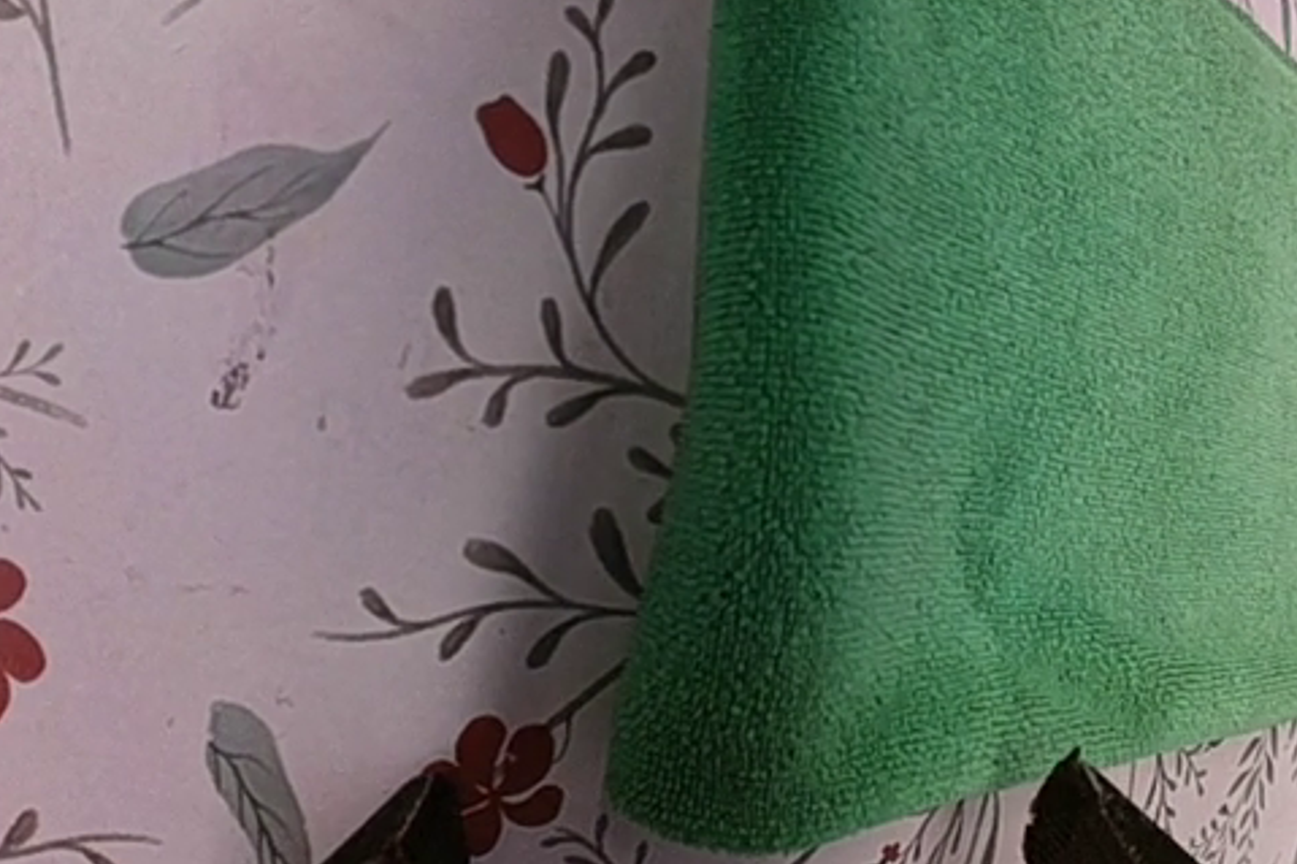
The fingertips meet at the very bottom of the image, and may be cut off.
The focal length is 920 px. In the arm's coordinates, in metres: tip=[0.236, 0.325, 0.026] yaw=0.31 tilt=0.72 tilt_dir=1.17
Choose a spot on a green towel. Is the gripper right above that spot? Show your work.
Green towel: at (1073, 450)
Spot straight below the gripper: (749, 820)
Gap right in the image ≈ 0.060 m
Gap up in the image ≈ 0.040 m
Image right, in the arm's axes = (cos(yaw), sin(yaw)) = (cos(0.31), sin(0.31)) = (0.952, 0.305)
Image up, in the arm's axes = (-sin(yaw), cos(yaw)) = (-0.305, 0.952)
Move = gap right * image right + gap up * image up = 0.060 * (0.952, 0.305) + 0.040 * (-0.305, 0.952) = (0.045, 0.056) m
Target = tip + move = (0.236, 0.325) + (0.045, 0.056) = (0.281, 0.381) m
Length of the move = sqrt(0.045^2 + 0.056^2) = 0.072 m
Lined up (within 0.02 m)? 0.072 >= 0.02, so no
